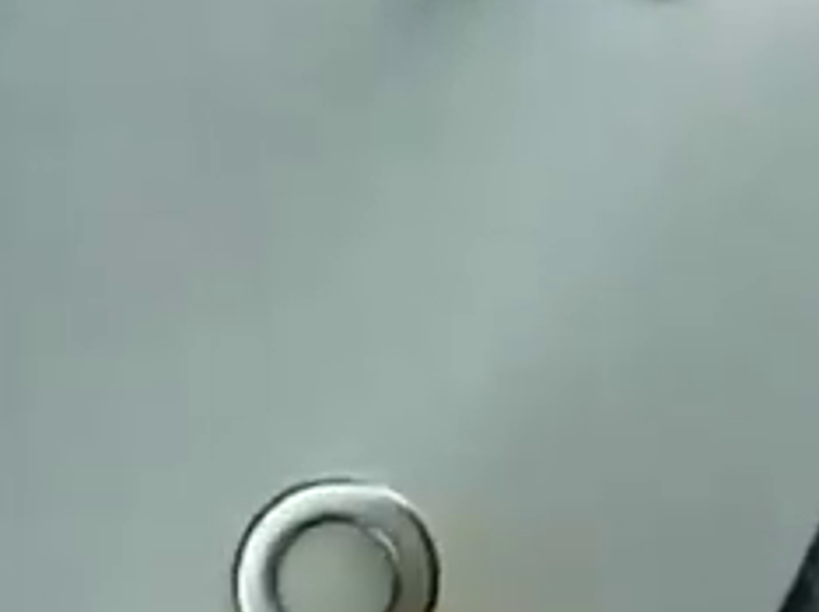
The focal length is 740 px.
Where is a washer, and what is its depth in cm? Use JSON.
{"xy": [379, 515], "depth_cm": 13.5}
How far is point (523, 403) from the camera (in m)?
0.14
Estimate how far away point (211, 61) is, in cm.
16.7
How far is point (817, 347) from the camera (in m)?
0.14
